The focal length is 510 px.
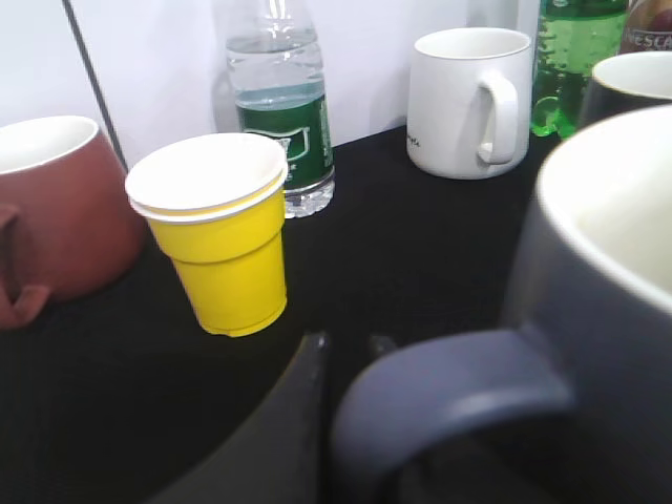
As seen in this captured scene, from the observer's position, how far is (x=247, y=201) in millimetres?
215

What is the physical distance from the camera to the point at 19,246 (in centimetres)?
25.5

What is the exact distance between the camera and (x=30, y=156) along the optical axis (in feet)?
1.008

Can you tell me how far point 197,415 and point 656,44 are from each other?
439 mm

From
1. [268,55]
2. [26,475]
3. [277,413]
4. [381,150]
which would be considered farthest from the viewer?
[381,150]

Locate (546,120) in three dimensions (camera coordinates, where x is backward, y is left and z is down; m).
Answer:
(-0.423, -0.171, -0.093)

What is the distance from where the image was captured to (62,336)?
26.5 centimetres

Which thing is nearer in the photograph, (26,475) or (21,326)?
(26,475)

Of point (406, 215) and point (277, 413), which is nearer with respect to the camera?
point (277, 413)

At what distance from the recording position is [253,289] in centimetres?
24.3

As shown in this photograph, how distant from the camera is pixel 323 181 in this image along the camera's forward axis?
0.349 metres

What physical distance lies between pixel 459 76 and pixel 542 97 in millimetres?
115

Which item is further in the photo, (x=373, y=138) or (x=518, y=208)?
(x=373, y=138)

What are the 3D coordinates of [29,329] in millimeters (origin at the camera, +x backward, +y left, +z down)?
(-272, 160, 49)

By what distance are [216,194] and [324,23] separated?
200 mm

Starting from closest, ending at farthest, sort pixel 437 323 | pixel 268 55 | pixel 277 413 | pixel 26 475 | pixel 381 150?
pixel 277 413
pixel 26 475
pixel 437 323
pixel 268 55
pixel 381 150

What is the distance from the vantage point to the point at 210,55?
1.181ft

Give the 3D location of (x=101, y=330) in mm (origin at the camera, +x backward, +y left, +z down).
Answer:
(-267, 120, 49)

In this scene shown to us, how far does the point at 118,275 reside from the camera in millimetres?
299

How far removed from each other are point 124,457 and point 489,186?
0.904ft

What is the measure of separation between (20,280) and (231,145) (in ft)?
0.413

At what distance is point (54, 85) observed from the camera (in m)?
0.323

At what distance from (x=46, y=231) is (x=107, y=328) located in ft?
0.187
